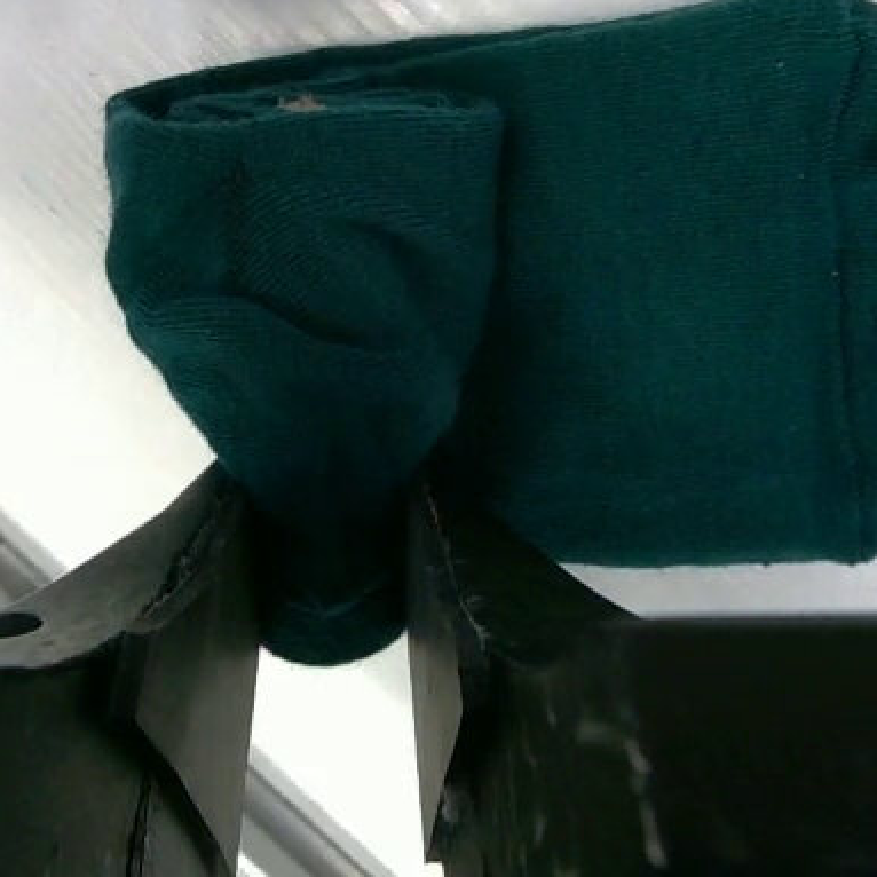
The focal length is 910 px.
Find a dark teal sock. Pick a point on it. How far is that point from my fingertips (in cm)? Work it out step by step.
Where the fingertips would meet: at (336, 451), depth ≈ 14.9 cm
Dark teal sock: at (656, 275), depth ≈ 12.0 cm
Ahead = object depth - fingertip depth = 12.0 - 14.9 = -2.9 cm
Right of the fingertips ≈ 4.3 cm
Down from the fingertips ≈ -2.7 cm
Distance = √(ahead² + right² + down²) = √((-2.9)² + 4.3² + (-2.7)²) = 5.8 cm
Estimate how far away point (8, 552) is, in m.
0.230
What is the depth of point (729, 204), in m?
0.114
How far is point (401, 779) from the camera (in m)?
0.197
